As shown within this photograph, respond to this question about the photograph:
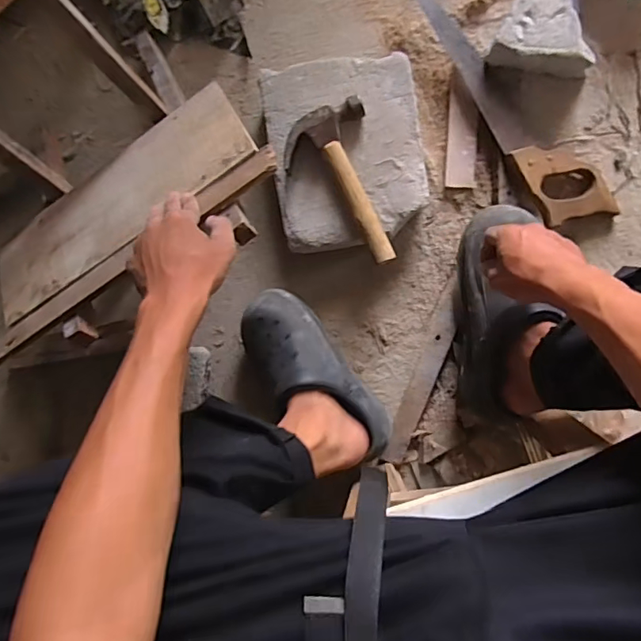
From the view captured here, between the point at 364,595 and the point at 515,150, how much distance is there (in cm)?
57.0

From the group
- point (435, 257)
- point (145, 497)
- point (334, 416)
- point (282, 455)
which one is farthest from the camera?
point (435, 257)

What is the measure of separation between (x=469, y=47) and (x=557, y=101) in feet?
0.461

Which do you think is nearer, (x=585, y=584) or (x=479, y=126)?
(x=585, y=584)

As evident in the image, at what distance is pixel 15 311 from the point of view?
1.860ft

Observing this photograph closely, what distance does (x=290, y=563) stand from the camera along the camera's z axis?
363 mm

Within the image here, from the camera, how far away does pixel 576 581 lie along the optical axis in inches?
12.88

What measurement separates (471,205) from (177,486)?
1.800 ft

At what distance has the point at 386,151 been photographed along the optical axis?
2.149 ft

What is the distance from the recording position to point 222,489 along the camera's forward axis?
486mm

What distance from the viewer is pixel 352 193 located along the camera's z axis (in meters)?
0.643

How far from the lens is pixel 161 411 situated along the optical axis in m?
0.353

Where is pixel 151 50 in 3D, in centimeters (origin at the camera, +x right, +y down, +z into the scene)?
(-24.7, -39.5, 71.2)

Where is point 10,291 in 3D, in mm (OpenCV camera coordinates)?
(-375, -34, 588)

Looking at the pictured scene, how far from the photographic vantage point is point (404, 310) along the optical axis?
0.730 metres

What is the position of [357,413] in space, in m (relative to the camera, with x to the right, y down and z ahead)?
(0.049, 0.124, 0.656)

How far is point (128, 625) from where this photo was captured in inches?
10.71

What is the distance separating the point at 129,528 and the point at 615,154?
72.9 cm

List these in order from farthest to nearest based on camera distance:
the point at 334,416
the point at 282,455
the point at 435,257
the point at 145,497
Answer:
the point at 435,257 > the point at 334,416 > the point at 282,455 > the point at 145,497

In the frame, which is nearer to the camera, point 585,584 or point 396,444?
point 585,584

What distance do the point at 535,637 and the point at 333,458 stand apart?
1.114 ft

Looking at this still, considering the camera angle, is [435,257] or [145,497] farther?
[435,257]

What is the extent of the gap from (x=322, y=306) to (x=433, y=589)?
0.468 m
